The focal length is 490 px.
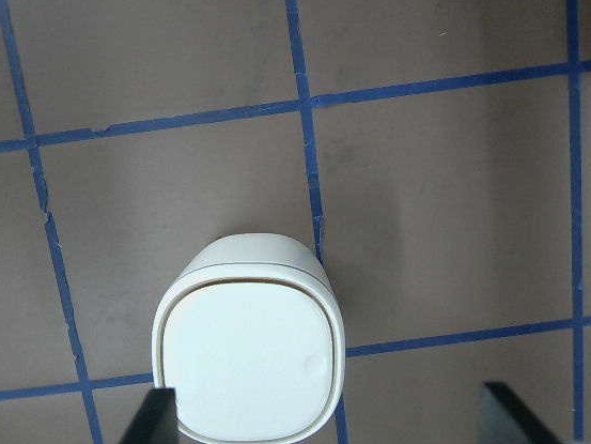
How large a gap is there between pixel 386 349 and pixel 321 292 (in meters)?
0.19

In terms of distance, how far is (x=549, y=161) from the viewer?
0.45m

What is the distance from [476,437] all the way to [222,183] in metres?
0.36

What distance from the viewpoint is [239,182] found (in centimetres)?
44.4

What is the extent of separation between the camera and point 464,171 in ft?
1.46

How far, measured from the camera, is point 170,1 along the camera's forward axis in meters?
0.41

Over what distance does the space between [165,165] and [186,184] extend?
2.5 centimetres

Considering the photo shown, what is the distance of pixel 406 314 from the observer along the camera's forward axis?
0.47 metres

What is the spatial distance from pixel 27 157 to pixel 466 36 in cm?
39.7

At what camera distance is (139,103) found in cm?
42.6

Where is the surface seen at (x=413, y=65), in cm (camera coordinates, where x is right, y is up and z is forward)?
(10.1, 13.5, 42.5)

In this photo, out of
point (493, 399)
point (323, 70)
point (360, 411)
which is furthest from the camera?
point (360, 411)

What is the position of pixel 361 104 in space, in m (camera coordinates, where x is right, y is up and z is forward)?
(0.058, 0.103, 0.431)

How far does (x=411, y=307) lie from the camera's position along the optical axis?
0.47 m

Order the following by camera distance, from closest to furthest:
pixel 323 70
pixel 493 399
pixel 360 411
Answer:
pixel 493 399
pixel 323 70
pixel 360 411

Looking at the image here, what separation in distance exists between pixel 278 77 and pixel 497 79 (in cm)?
19.1

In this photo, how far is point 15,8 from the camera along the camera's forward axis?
40.6 cm

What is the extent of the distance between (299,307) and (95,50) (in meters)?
0.28

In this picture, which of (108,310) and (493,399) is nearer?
(493,399)

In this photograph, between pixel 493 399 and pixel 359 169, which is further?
pixel 359 169

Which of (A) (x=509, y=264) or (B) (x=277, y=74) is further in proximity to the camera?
(A) (x=509, y=264)

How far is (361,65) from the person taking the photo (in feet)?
1.39

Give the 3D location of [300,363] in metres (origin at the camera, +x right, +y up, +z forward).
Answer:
(0.004, -0.095, 0.334)
